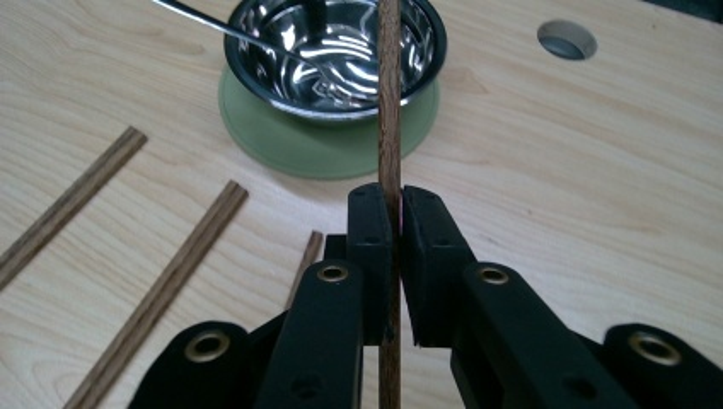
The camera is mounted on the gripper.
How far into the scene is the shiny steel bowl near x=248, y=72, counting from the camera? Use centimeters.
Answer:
21.3
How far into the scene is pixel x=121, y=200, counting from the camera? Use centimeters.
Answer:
23.1
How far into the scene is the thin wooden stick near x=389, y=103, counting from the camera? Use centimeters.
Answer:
9.8
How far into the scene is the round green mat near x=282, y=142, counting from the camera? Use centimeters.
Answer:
24.8
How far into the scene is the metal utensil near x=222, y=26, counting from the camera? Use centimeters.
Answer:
22.0
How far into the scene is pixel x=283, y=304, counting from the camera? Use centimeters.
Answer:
20.5
